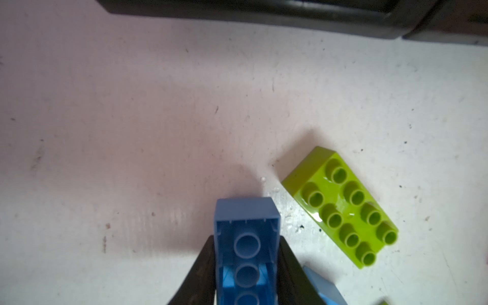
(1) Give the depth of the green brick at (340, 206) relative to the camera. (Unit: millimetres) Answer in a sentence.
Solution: The green brick at (340, 206) is at a depth of 93mm.
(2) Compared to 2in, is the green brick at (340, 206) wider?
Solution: No
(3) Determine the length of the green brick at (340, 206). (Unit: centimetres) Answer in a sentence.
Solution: Judging from the image, the green brick at (340, 206) is about 6.6cm long.
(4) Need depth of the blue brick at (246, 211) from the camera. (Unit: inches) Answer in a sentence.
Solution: The blue brick at (246, 211) sits 3.4in from the camera.
